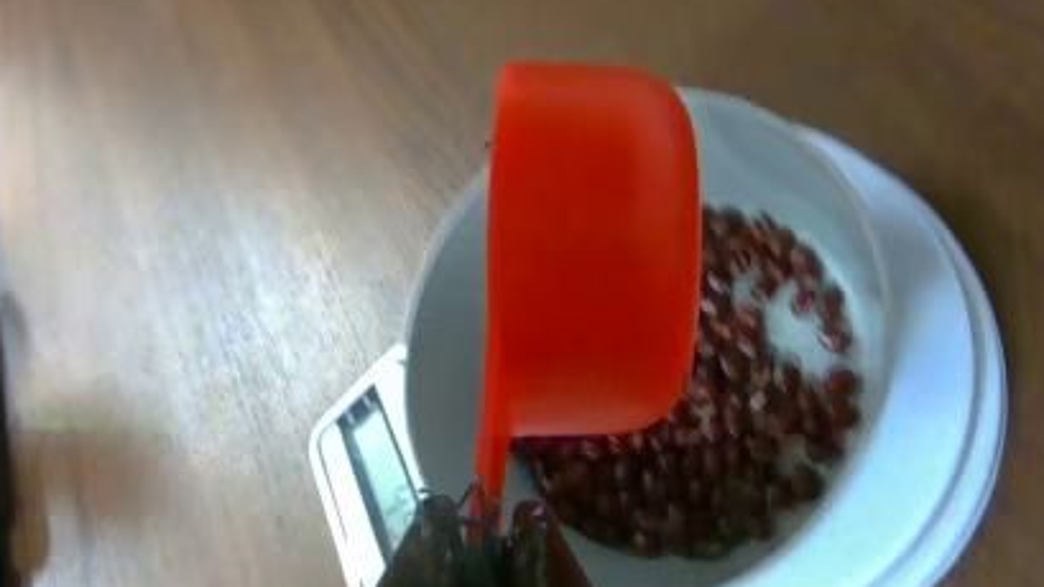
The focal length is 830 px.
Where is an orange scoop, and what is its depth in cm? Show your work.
Pixel: (593, 172)
Edge pixels: (487, 280), (696, 288)
Span in the image = √((696 - 487)² + (288 - 280)²) = 209 px
Physical span ≈ 2.6 cm
Distance from the camera = focal length · physical span / span in the image = 830 · 2.6 / 209 = 10.3 cm
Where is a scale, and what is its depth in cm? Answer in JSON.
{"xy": [899, 521], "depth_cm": 18.5}
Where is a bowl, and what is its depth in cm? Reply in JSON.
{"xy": [769, 174], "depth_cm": 20.0}
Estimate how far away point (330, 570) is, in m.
0.32
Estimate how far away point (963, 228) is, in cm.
23.5
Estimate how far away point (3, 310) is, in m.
0.54
